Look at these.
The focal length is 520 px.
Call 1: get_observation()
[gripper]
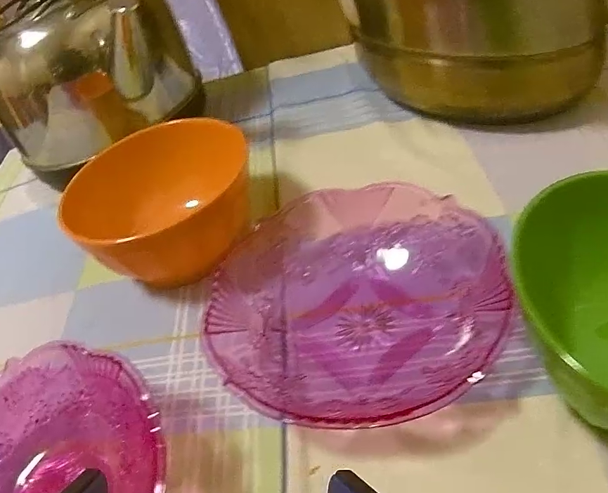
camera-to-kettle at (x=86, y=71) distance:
17.5 inches
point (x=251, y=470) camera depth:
10.3 inches
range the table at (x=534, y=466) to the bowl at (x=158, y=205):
13.5 inches
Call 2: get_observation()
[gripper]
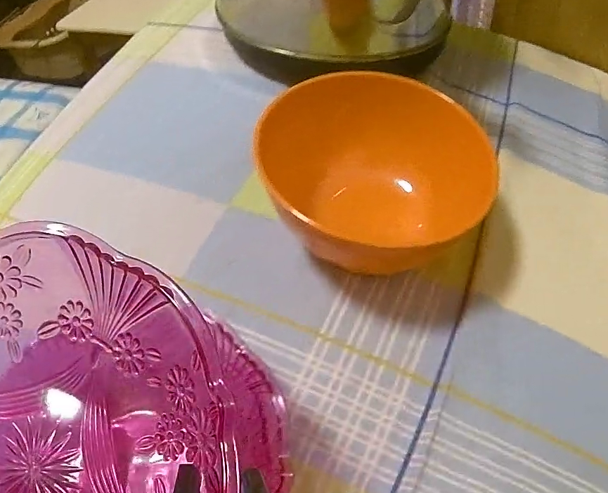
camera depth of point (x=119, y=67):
19.4 inches
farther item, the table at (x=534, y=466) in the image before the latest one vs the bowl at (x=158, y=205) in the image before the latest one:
the bowl
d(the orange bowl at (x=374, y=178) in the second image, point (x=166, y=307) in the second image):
9.4 inches
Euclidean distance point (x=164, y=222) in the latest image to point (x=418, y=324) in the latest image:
7.5 inches
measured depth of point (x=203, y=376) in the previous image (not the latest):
12.5 inches
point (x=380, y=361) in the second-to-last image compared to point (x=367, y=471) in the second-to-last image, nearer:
point (x=367, y=471) in the second-to-last image
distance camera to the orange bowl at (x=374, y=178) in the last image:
14.7 inches
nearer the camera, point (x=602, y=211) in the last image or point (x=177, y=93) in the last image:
point (x=602, y=211) in the last image
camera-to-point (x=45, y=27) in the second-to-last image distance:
16.7 inches
